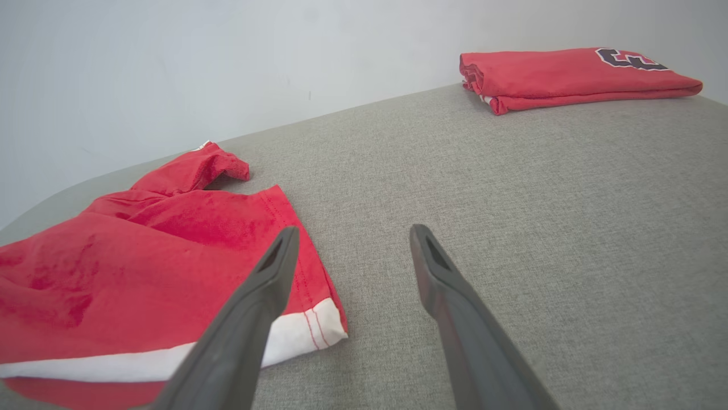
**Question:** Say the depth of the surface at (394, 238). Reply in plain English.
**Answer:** Looks like 19.4 cm.

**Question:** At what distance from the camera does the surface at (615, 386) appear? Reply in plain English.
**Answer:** About 11.3 cm from the camera.

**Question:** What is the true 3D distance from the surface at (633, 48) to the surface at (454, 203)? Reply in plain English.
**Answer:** That's roughly 68.6 cm.

